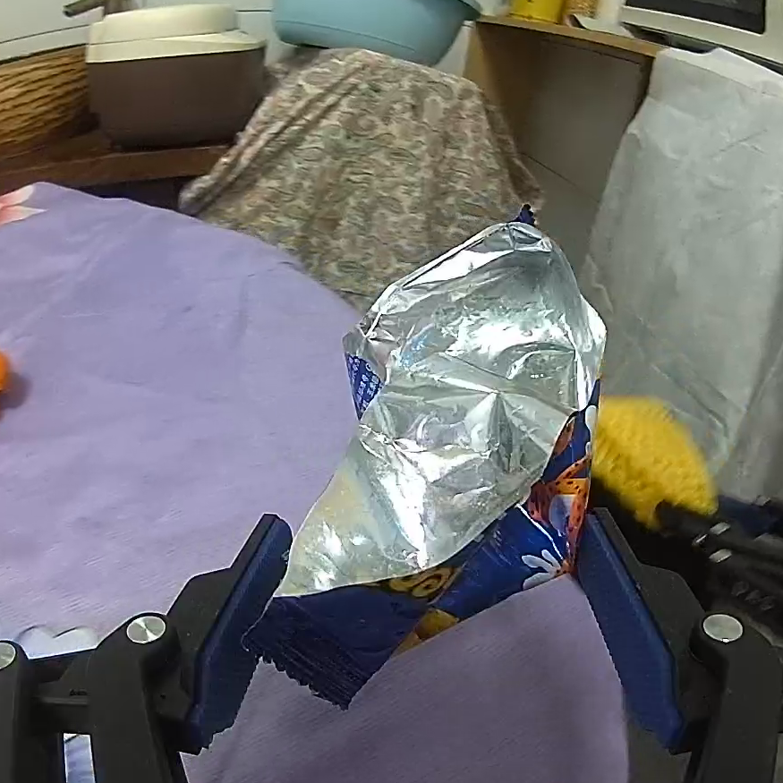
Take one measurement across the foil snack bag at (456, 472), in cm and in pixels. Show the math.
Actual size ≈ 5.0 cm
Endpoints: (354, 438), (583, 514)
Size in pixels = sqrt((583 - 354)^2 + (514 - 438)^2) = 241 px
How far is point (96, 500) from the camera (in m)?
0.188
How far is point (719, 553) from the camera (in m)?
0.191
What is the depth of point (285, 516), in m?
0.201
